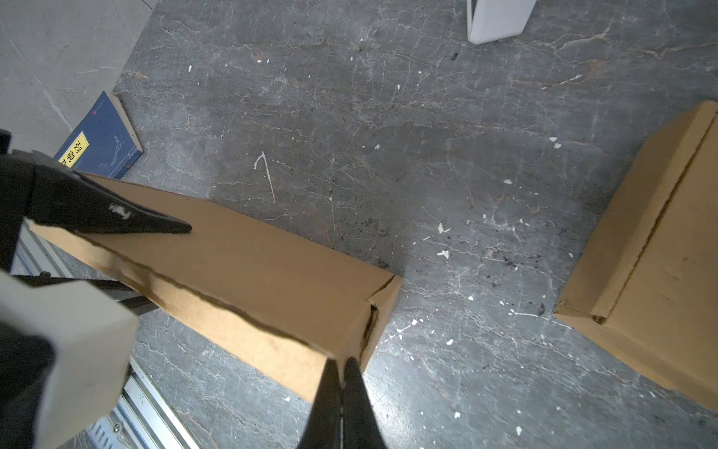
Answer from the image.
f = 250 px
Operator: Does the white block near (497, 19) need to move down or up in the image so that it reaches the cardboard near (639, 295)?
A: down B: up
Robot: A
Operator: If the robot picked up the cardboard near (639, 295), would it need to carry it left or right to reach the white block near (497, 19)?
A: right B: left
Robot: B
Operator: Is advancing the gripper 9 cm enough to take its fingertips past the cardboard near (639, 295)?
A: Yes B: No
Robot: A
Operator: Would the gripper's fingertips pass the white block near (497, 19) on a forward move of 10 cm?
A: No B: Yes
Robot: A
